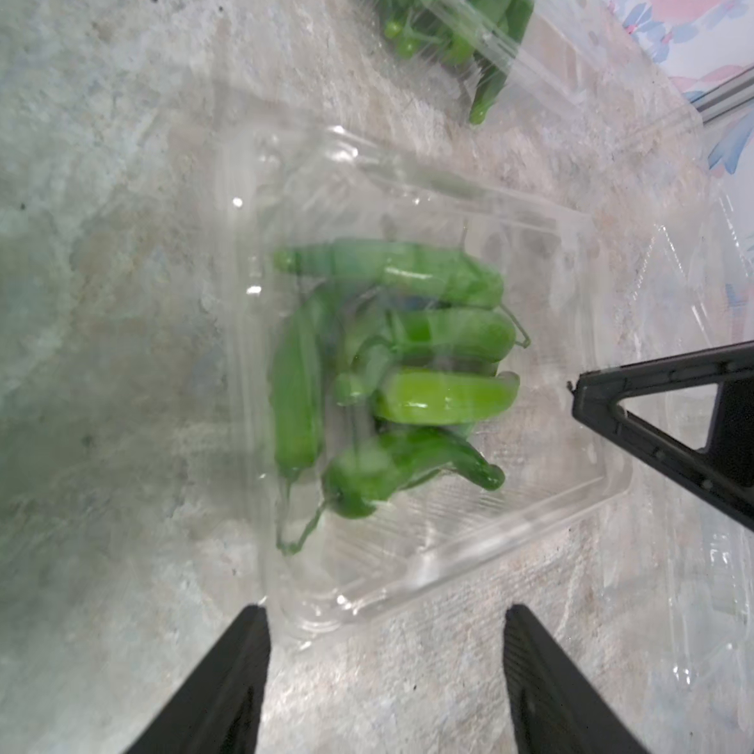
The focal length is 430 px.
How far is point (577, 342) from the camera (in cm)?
31.3
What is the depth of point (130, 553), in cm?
13.3
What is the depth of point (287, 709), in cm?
15.6
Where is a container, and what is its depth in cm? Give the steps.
Pixel: (309, 184)
Edge pixels: (409, 156), (446, 580)
Apparent size = √((446 - 409)² + (580 - 156)²) = 426 px
Real size ≈ 20.6 cm
Distance = focal length × real size / apparent size = 430 × 20.6 / 426 = 20.8 cm
